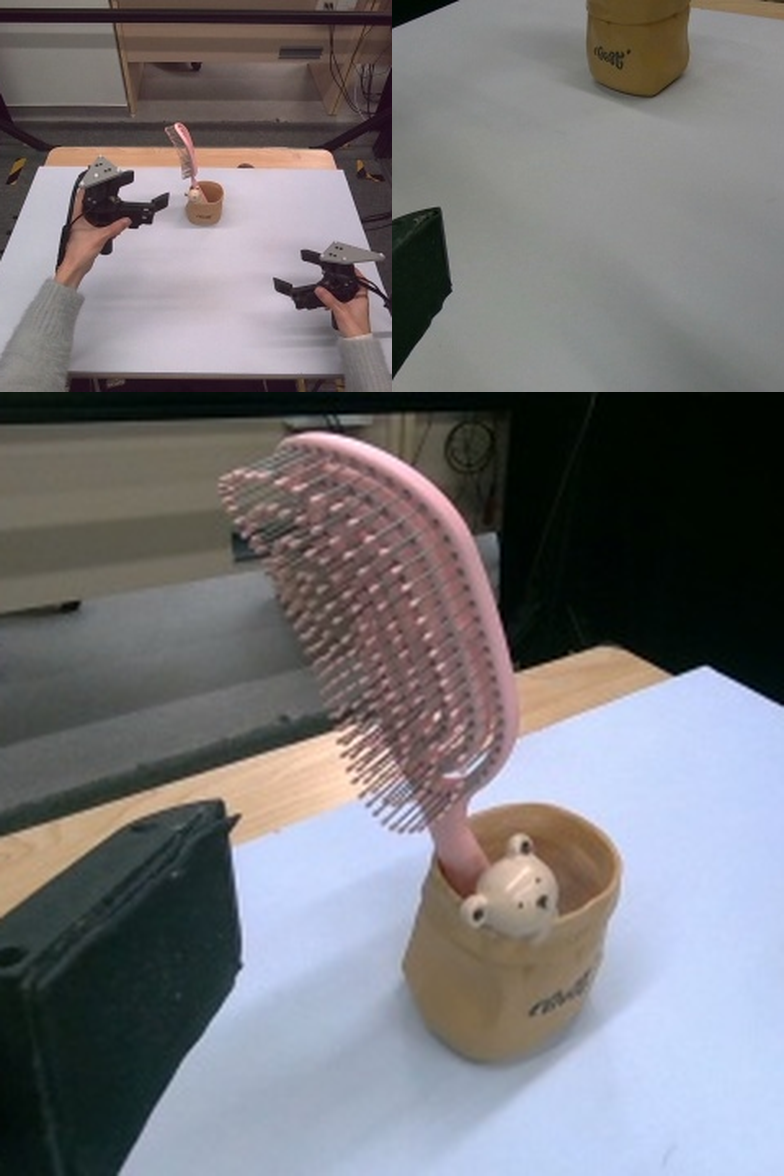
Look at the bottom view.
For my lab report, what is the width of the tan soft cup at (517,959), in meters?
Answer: 0.08 m
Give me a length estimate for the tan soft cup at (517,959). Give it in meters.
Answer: 0.11 m
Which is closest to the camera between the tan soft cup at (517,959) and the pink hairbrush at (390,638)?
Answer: The pink hairbrush
